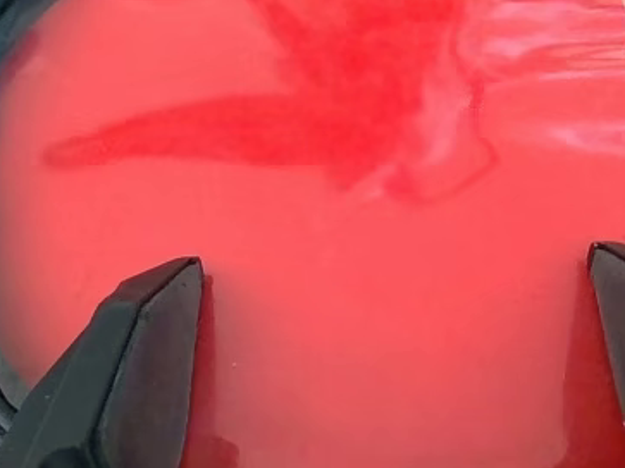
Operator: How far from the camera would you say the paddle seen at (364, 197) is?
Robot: 13.8 centimetres
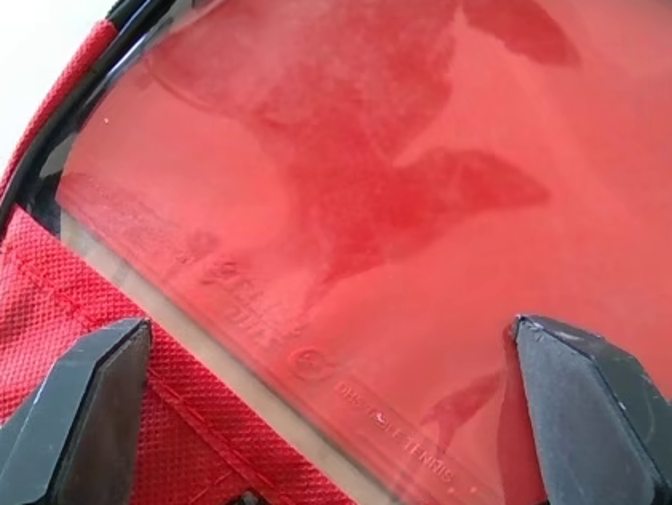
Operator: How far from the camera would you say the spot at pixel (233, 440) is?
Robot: 10.9 centimetres
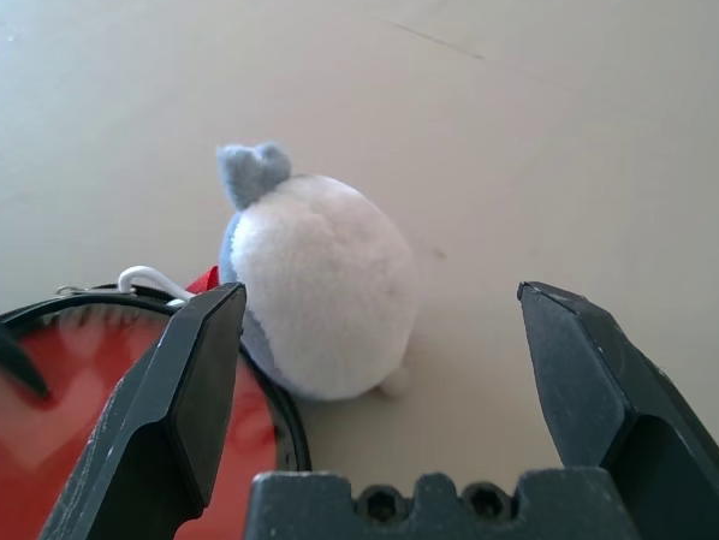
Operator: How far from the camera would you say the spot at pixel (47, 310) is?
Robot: 20.4 centimetres
